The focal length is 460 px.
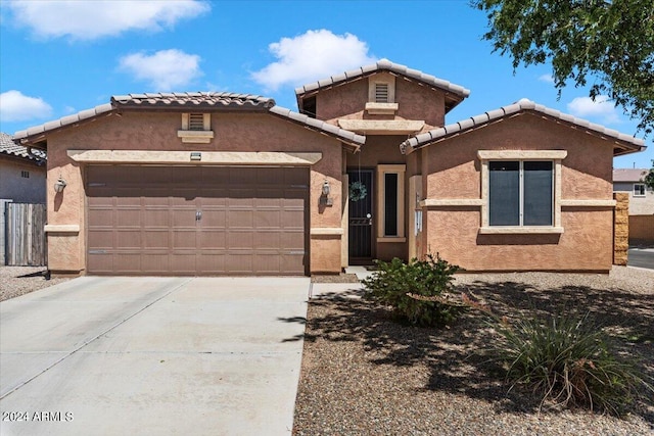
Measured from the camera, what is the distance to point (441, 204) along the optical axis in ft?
36.2

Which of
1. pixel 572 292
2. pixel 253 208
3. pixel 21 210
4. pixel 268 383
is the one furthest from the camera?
pixel 21 210

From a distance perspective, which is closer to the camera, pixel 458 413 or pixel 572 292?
pixel 458 413

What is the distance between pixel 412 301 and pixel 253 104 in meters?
6.04

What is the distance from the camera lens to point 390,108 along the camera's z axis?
12.8m

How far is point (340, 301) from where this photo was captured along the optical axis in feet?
26.9

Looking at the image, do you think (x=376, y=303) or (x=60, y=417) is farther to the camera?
(x=376, y=303)

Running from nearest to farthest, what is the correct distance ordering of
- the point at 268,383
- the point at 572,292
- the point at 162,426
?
1. the point at 162,426
2. the point at 268,383
3. the point at 572,292

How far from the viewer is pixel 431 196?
36.5 ft

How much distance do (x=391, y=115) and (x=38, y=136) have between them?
8765 millimetres

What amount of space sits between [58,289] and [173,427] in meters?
7.16

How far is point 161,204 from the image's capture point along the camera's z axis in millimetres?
10844

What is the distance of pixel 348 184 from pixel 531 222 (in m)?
4.85

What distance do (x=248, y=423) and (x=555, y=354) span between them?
2852 millimetres

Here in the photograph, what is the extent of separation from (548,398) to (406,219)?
915 centimetres

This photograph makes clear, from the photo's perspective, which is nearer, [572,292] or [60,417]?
[60,417]

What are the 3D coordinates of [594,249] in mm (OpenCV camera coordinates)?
(6520, 773, 11234)

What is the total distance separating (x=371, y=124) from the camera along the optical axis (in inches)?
501

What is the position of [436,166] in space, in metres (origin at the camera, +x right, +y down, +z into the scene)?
(2.65, -1.23, 11.10)

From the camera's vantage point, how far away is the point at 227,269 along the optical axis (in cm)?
1091

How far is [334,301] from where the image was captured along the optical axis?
8188mm

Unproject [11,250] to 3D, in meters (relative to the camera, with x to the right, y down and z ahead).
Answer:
(-9.00, 0.93, 13.15)

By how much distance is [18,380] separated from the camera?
15.4 feet
